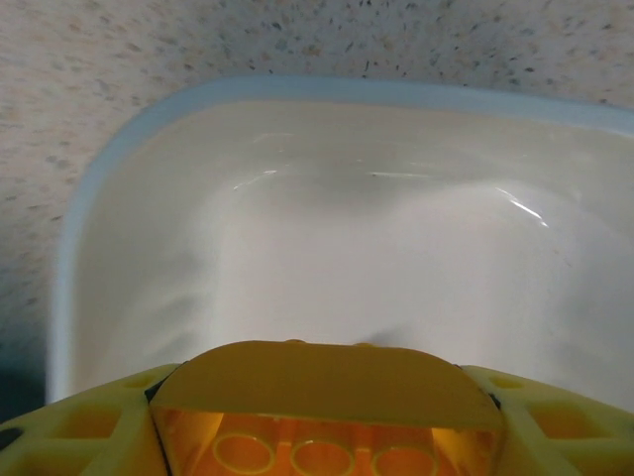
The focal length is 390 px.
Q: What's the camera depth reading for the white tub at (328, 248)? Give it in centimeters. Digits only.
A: 14.7
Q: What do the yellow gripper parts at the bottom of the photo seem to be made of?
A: Plastic
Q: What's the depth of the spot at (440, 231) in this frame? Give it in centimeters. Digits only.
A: 14.3
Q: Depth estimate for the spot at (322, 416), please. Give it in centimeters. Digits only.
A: 6.3
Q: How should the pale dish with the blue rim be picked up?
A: Grip it gently by the rim.
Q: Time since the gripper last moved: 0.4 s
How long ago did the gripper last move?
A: The gripper last moved 0.4 s ago.
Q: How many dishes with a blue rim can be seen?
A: There is one dish with a blue rim.
